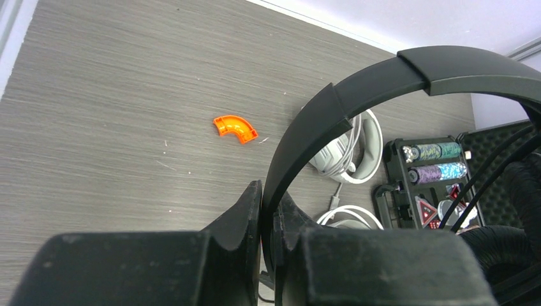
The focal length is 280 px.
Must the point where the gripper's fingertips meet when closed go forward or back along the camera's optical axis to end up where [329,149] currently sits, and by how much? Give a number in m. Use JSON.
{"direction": "forward", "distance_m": 0.355}

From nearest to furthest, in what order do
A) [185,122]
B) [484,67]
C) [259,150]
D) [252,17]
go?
[484,67] < [185,122] < [259,150] < [252,17]

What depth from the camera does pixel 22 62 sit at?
0.436 metres

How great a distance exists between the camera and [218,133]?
529 mm

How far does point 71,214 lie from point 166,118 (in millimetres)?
210

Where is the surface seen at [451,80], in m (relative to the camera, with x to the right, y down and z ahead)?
(0.052, -0.021, 0.078)

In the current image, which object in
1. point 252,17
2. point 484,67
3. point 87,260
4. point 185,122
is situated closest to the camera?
point 87,260

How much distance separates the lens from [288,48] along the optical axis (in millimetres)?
639

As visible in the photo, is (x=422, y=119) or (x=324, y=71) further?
(x=422, y=119)

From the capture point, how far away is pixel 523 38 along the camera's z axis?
0.731 meters

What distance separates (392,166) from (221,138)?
39.4 cm

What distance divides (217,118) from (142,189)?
0.181 meters

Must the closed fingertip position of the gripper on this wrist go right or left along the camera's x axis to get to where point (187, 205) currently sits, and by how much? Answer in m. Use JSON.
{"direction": "left", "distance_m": 0.141}

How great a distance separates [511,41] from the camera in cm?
74.3

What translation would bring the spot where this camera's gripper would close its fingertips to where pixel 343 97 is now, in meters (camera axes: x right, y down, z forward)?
(0.026, -0.037, -0.059)

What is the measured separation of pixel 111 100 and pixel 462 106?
93.4cm

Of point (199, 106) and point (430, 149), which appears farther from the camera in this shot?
point (430, 149)

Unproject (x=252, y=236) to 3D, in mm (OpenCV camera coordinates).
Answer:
(-5, 23, 76)

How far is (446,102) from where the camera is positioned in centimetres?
80.8

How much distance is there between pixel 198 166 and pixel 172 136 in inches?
2.78

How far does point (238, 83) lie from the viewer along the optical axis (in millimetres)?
571

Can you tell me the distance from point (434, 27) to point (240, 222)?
83.7 centimetres

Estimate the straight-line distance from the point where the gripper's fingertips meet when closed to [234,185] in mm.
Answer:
375

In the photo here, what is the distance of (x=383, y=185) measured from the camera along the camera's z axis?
24.43 inches

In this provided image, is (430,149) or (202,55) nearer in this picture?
(202,55)

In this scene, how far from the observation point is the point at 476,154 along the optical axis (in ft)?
2.263

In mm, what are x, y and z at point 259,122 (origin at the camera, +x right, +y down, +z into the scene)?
(-21, -67, 568)
